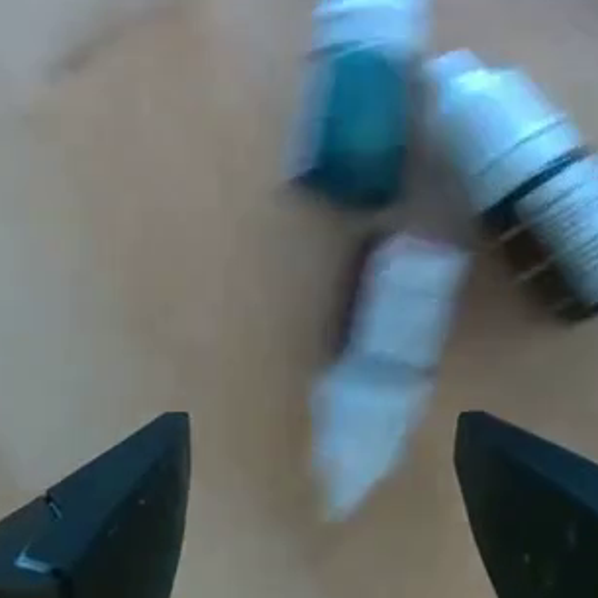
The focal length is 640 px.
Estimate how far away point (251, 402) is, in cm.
12.8
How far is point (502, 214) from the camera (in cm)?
10.3
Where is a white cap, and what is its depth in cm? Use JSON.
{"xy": [500, 128], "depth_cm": 10.1}
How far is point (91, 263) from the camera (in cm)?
13.4
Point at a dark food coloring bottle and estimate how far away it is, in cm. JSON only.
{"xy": [587, 249], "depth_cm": 9.9}
